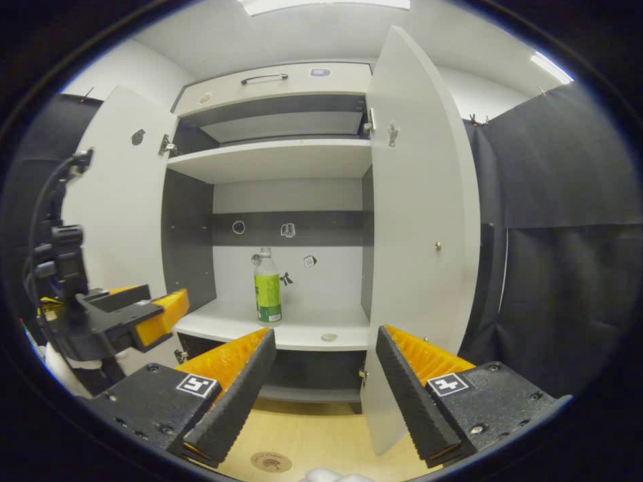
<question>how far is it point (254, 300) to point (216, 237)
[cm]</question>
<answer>28.2 centimetres</answer>
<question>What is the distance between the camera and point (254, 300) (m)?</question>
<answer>0.692 metres</answer>
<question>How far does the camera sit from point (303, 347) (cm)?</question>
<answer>41.7 centimetres</answer>
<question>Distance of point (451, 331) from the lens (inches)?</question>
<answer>5.4 inches</answer>
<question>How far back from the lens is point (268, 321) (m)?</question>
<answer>0.514 metres</answer>
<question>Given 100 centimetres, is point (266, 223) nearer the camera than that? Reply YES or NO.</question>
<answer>YES</answer>
